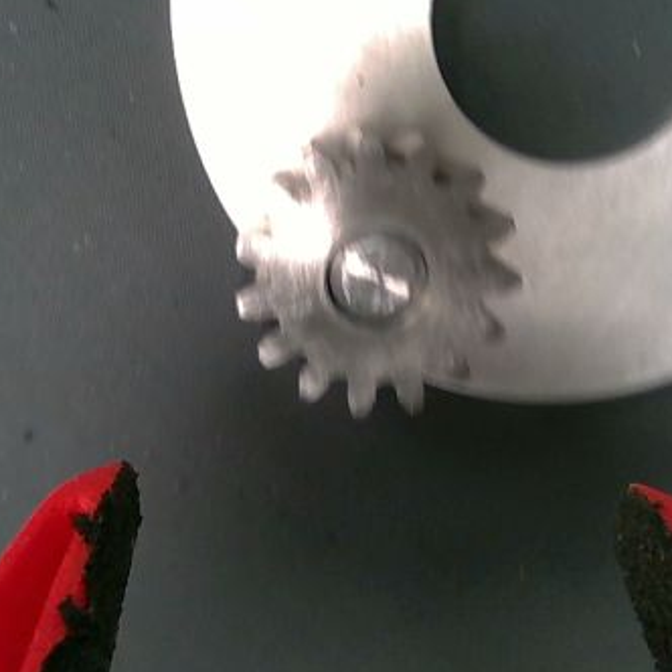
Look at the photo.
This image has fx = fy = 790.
Where along the depth axis is the carrier pin, counting from the camera?
A. 11 cm
B. 5 cm
-> A
